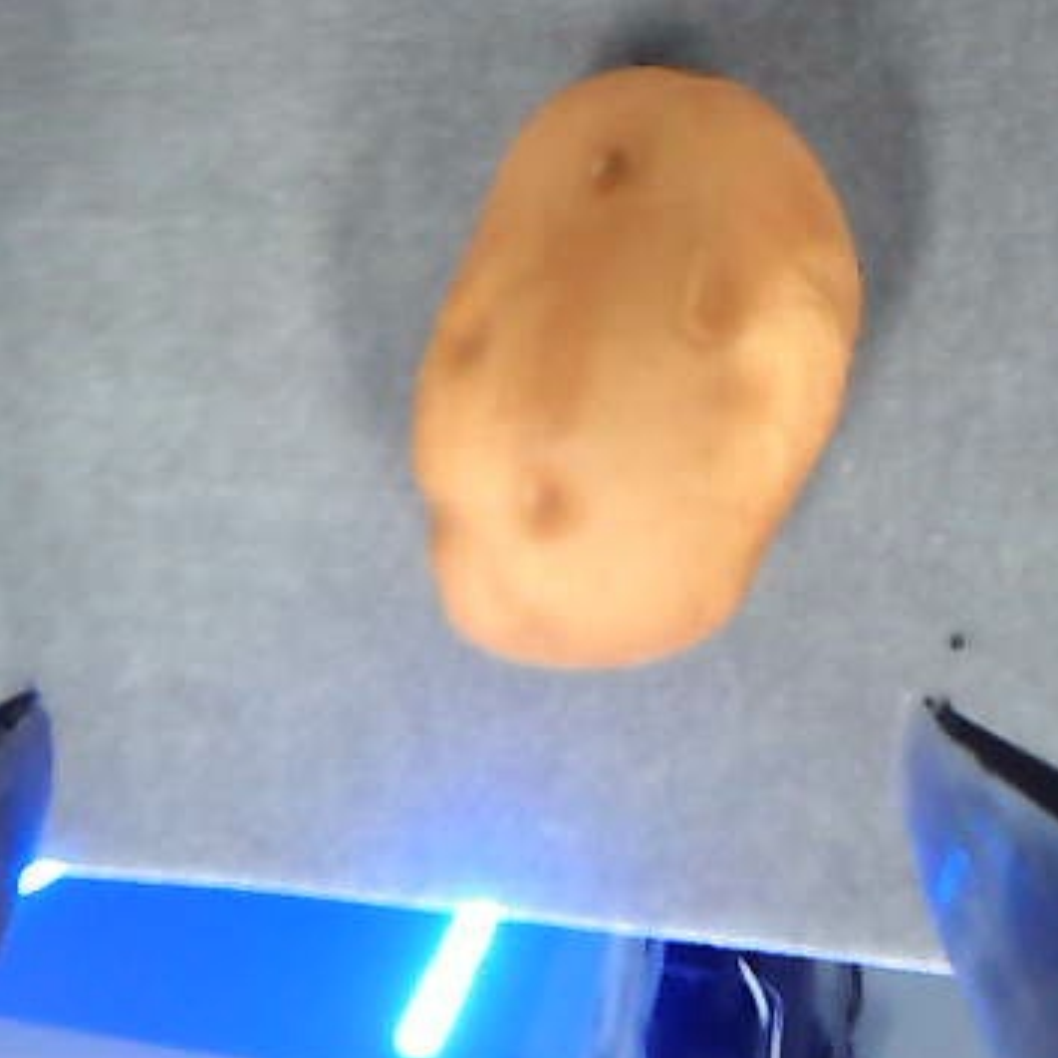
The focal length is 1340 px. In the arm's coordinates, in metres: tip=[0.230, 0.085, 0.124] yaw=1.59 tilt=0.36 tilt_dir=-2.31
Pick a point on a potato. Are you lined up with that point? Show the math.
Potato: at (635, 366)
Going straight down, the gripper lands at: (608, 593)
Error right in the picture ≈ 0.005 m
Error up in the picture ≈ 0.034 m
Picture right, in the arm's axes = (cos(yaw), sin(yaw)) = (cos(1.59), sin(1.59)) = (-0.019, 1.000)
Picture up, in the arm's axes = (-sin(yaw), cos(yaw)) = (-1.000, -0.019)
Move = error right × picture right + error up × picture up = 0.005 × (-0.019, 1.000) + 0.034 × (-1.000, -0.019) = (-0.034, 0.004) m
Goal = tip + move = (0.230, 0.085) + (-0.034, 0.004) = (0.196, 0.089) m
Distance to move = √((-0.034)² + 0.004²) = 0.034 m
Lined up (within 0.02 m)? 0.034 ≥ 0.02, so no
